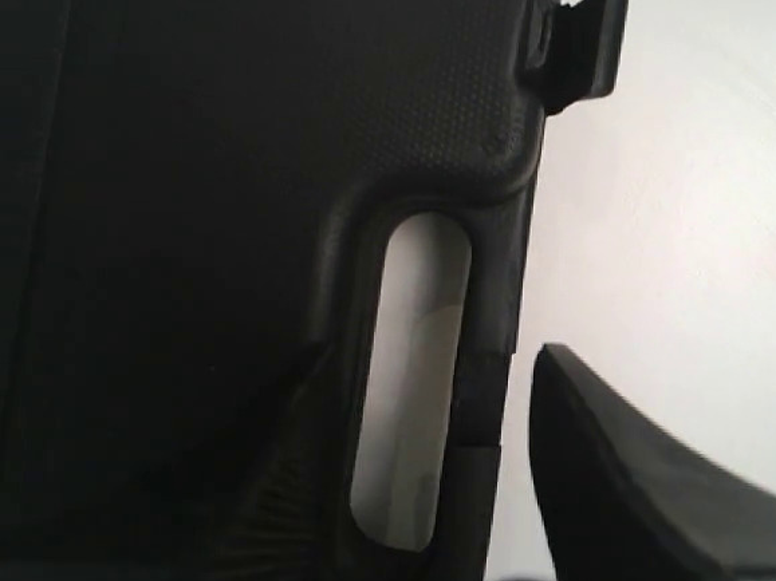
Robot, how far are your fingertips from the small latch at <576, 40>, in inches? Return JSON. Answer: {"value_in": 4}
